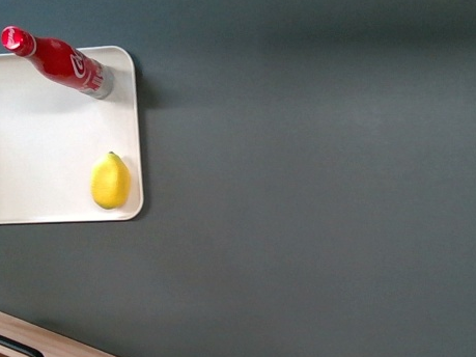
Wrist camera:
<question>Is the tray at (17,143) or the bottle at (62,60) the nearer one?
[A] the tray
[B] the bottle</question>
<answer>[B]</answer>
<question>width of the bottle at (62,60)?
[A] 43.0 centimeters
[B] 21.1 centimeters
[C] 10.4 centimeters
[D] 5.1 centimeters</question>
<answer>[D]</answer>
